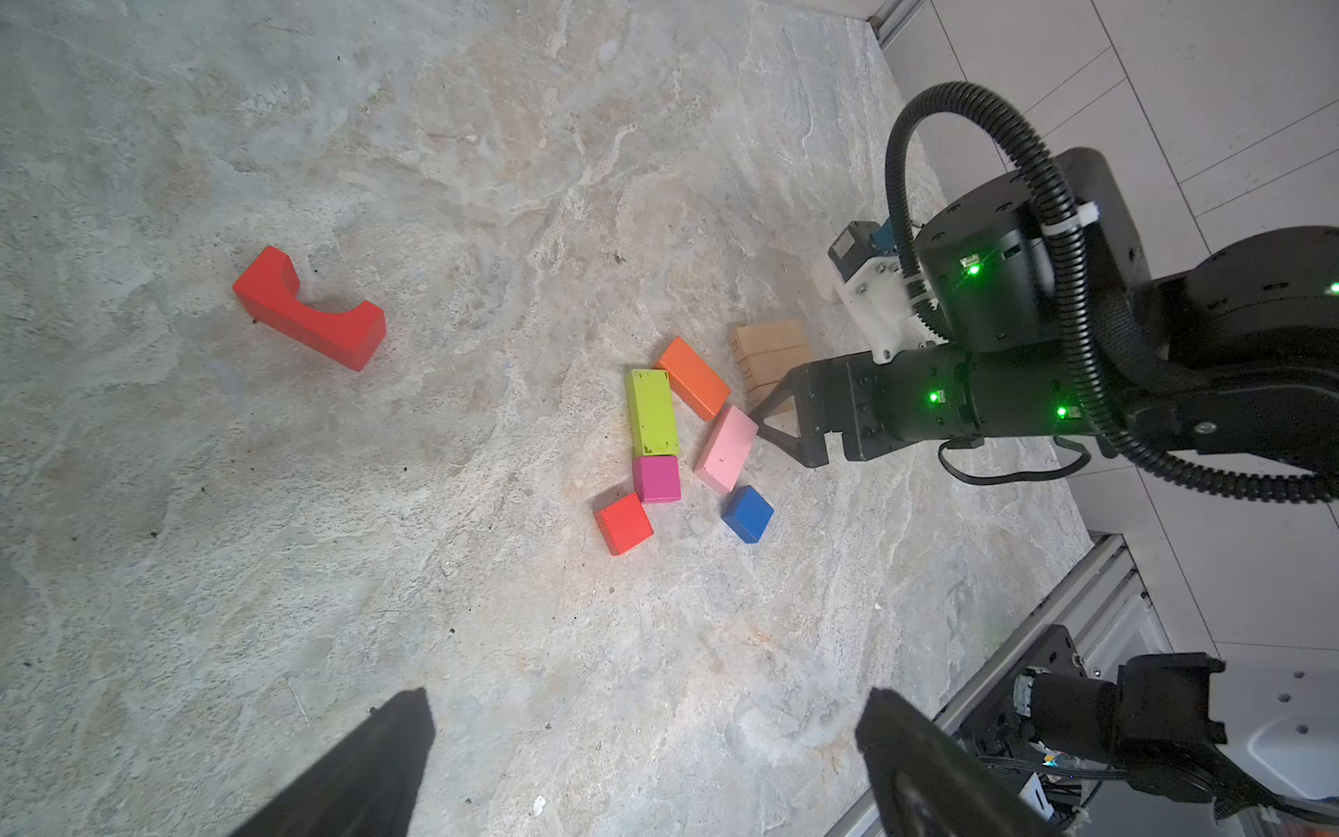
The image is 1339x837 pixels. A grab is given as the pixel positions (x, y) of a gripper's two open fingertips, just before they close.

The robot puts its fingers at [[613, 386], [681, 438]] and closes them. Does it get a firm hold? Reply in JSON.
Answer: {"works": true}

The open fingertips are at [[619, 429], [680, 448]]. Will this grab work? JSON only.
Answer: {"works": true}

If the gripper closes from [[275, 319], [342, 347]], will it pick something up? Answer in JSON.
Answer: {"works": false, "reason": "too_narrow"}

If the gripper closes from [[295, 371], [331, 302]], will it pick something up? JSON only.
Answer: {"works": true}

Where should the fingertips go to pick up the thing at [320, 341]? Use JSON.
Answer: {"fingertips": [[290, 359], [328, 308]]}

